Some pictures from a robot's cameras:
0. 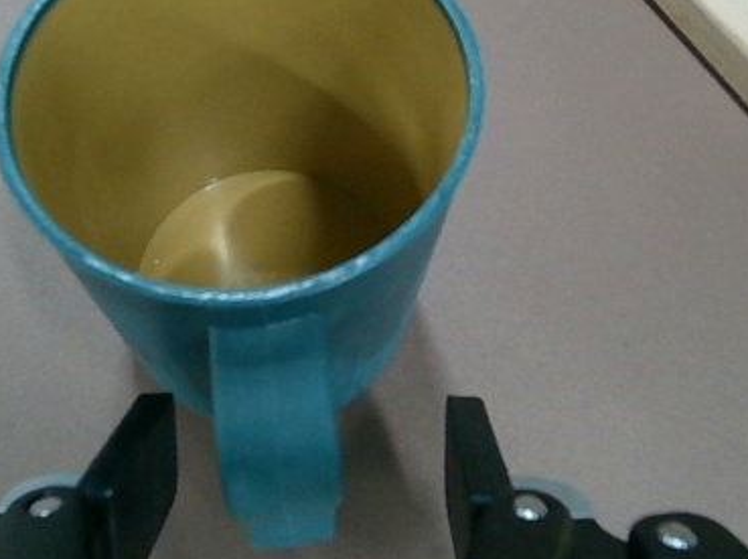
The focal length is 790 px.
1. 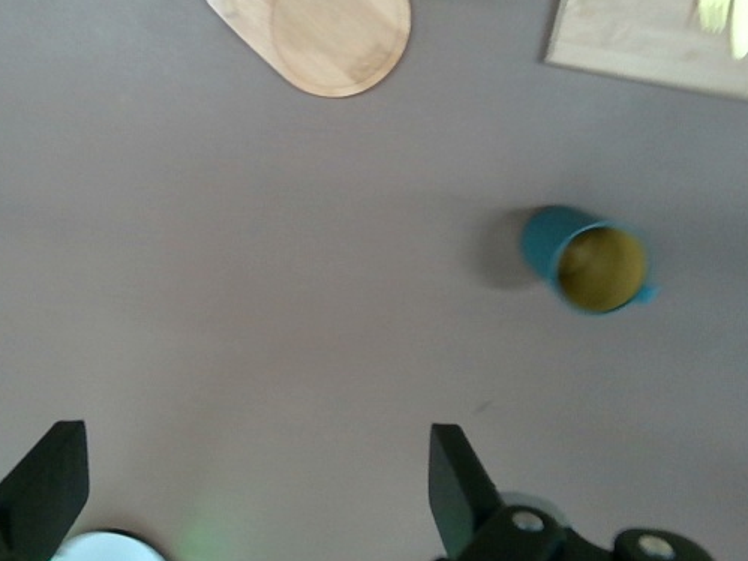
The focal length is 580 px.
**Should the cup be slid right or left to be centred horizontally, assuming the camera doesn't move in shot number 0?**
right

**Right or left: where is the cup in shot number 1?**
right

